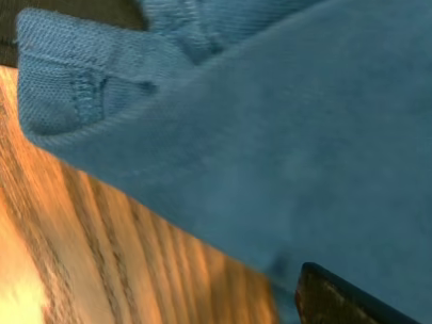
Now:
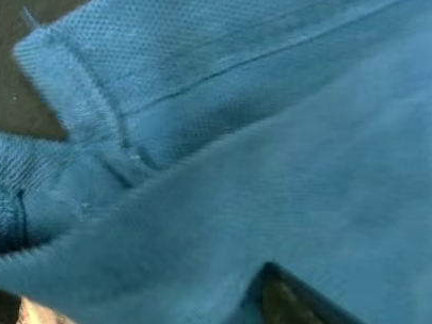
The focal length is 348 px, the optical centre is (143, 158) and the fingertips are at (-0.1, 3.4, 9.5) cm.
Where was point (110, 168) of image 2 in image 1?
[187, 52]
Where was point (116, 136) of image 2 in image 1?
[196, 18]
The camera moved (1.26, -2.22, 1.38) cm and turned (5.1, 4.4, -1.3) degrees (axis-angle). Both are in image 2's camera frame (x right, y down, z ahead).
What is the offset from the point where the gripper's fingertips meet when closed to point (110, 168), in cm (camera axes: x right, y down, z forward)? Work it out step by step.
Same point in image 1: (187, 52)
Lens distortion: small
Without the rotation = (187, 52) rotated by (-5.1, -4.4, 1.3) degrees = (161, 86)
Disparity in y = 86 - 168 = -82 px
Pixels from centre = 86 - 158 = -72 px
Depth = (focal length · move down - pixels from centre · move ahead) / disparity = (348 · (-2.22) - (-72) · 1.38) / (-82) = (-772.56 - (-99.36)) / (-82) = -673.2 / (-82) = 8.2 cm
Right of the camera = (x - centre x) · depth / focal length = (110 - 143) · 8.2 / 348 = -0.8 cm
Down from the camera = (y - centre y) · depth / focal length = (168 - 158) · 8.2 / 348 = 0.2 cm
From the fingertips = (right, down, depth) - fingertips = (-0.8, 0.2, 8.2) - (-0.1, 3.4, 9.5) = (-0.7, -3.2, -1.3) cm
Between the fingers? no
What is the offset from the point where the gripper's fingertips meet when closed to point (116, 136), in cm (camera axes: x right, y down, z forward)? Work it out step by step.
Same point in image 1: (196, 18)
Lens distortion: small
Without the rotation = (196, 18) rotated by (-5.1, -4.4, 1.3) degrees = (170, 55)
Disparity in y = 55 - 136 = -81 px
Pixels from centre = 55 - 158 = -103 px
Depth = (focal length · move down - pixels from centre · move ahead) / disparity = (348 · (-2.22) - (-103) · 1.38) / (-81) = (-772.56 - (-142.14)) / (-81) = -630.42 / (-81) = 7.8 cm
Right of the camera = (x - centre x) · depth / focal length = (116 - 143) · 7.8 / 348 = -0.6 cm
Down from the camera = (y - centre y) · depth / focal length = (136 - 158) · 7.8 / 348 = -0.5 cm
From the fingertips = (right, down, depth) - fingertips = (-0.6, -0.5, 7.8) - (-0.1, 3.4, 9.5) = (-0.5, -3.9, -1.7) cm
Between the fingers? no
